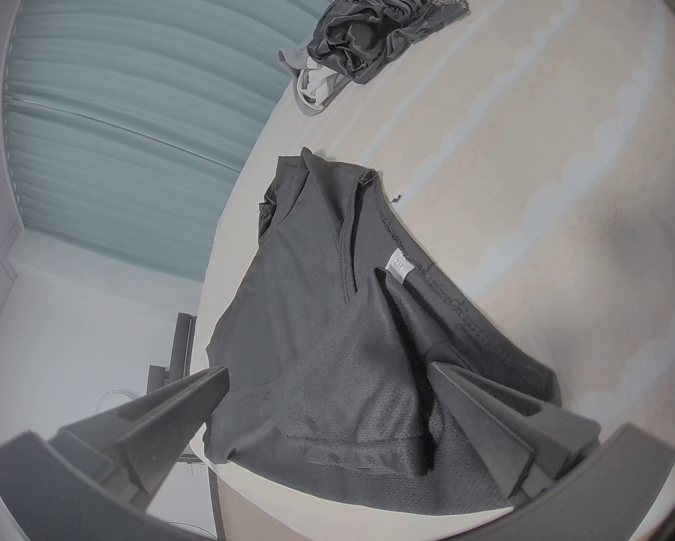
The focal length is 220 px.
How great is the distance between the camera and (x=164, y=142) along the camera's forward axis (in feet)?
3.764

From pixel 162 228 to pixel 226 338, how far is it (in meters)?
2.051

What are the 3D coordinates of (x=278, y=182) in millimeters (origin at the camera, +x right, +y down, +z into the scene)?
(-105, -158, 361)

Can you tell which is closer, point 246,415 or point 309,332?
point 309,332

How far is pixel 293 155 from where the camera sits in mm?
376

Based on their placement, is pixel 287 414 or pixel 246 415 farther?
pixel 246 415

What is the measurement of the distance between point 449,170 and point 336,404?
0.164 m

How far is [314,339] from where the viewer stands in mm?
172

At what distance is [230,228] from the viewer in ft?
2.716

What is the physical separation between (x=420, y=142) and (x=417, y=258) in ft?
0.295

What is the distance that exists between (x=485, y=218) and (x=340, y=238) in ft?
0.362

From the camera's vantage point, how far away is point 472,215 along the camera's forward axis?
0.339 feet

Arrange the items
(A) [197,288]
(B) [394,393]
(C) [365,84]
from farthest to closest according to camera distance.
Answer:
(A) [197,288] > (C) [365,84] > (B) [394,393]

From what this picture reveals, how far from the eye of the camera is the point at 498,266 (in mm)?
89

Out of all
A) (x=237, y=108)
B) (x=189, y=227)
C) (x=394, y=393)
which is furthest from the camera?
(x=189, y=227)

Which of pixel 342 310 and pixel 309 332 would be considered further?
pixel 309 332

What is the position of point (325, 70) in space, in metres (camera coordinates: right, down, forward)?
(-0.013, -0.300, 0.251)

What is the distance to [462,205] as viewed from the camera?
4.28 inches

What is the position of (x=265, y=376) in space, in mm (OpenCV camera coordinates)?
(-84, 127, 235)

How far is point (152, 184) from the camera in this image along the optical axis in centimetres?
135.9

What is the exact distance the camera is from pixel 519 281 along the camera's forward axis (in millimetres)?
80

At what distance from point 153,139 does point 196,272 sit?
1.667 meters

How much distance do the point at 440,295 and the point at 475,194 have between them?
5.9 cm
